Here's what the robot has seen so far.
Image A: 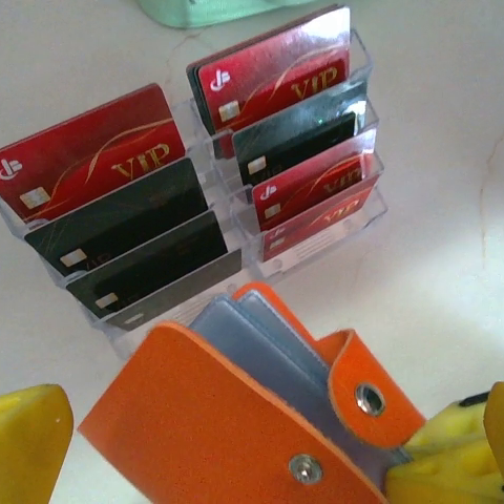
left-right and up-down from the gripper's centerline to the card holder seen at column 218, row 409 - 0.6 inches to the left; 0.5 inches down.
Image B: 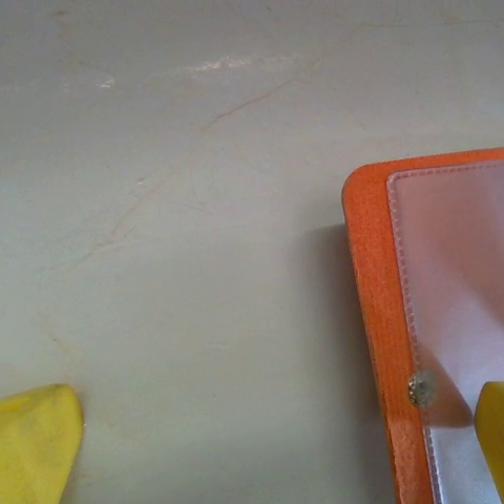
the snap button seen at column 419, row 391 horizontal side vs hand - Right.
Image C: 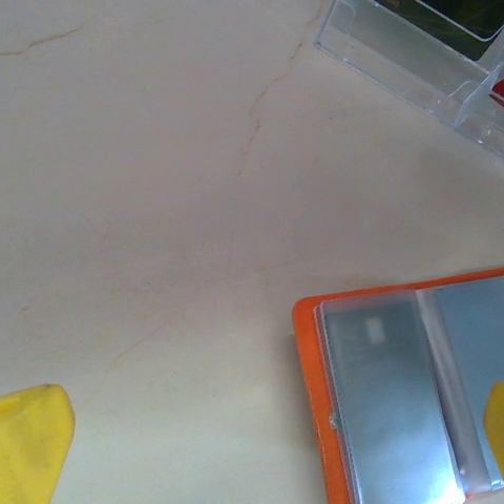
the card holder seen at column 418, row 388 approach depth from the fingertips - 2.7 inches.
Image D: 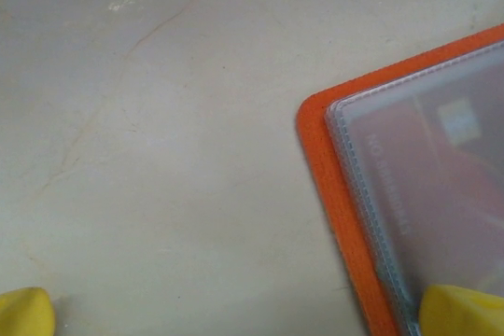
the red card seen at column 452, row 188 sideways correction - 2.4 inches to the right.
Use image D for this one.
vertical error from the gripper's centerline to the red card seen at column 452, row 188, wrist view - 0.9 inches up.
